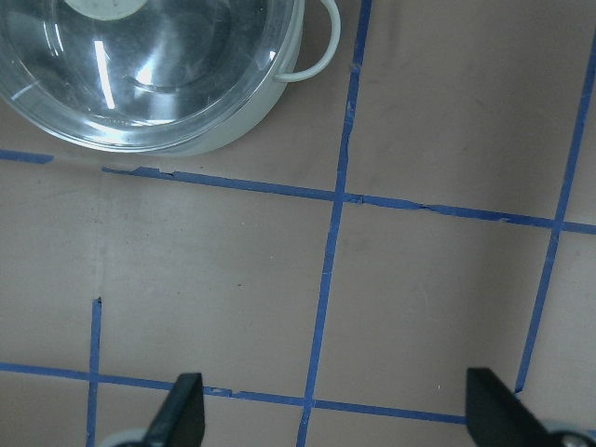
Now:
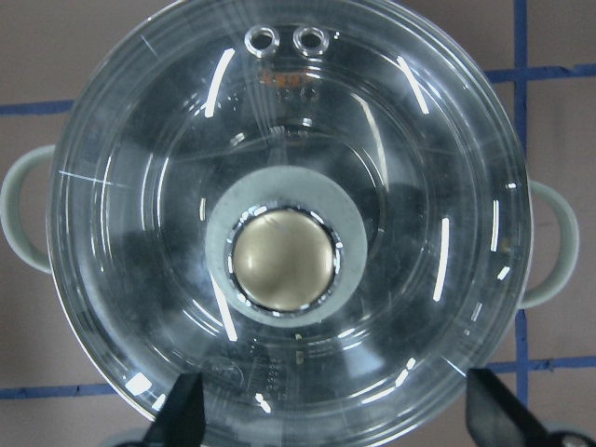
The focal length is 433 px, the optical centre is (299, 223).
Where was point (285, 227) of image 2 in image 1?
out of view
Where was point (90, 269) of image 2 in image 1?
out of view
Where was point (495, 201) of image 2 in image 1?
out of view
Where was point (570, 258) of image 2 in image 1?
[330, 46]
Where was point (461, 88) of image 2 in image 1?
out of view
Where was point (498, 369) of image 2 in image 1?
[319, 195]
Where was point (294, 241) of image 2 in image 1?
out of view
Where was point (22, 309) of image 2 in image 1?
out of view
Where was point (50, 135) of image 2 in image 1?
out of view
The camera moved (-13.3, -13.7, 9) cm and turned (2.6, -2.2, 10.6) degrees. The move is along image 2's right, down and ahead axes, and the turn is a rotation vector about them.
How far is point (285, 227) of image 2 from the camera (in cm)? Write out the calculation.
Same point in image 1: out of view, so can't triangulate
Depth by eye ≈ 15.9 cm
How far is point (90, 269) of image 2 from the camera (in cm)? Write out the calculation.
Same point in image 1: out of view, so can't triangulate
Depth by eye ≈ 23.0 cm
